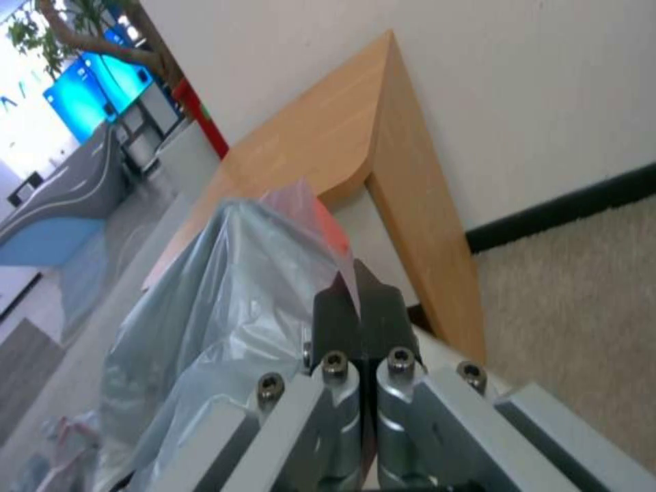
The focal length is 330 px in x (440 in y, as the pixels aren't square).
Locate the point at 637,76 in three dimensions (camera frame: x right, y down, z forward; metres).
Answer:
(0.539, -0.223, 0.574)

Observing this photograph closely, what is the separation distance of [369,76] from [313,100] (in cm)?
12.9

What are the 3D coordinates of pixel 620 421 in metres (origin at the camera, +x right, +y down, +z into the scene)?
(0.416, 0.186, 0.468)

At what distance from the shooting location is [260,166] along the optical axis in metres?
0.53

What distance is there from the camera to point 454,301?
0.52m

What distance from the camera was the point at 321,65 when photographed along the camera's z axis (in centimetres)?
65.3

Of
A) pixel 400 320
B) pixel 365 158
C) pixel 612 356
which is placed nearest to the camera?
pixel 400 320

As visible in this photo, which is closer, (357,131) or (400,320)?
(400,320)

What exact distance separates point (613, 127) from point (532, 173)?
0.470ft

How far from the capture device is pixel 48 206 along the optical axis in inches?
154.68

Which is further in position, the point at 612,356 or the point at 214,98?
the point at 214,98

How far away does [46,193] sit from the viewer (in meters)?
3.91

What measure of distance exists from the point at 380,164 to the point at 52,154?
17.007 ft

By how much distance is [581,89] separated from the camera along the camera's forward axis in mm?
599

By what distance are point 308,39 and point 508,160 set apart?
17.61 inches

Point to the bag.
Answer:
(225, 288)

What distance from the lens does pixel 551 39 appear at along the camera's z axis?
56.7 centimetres

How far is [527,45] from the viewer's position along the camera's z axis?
57.7 cm
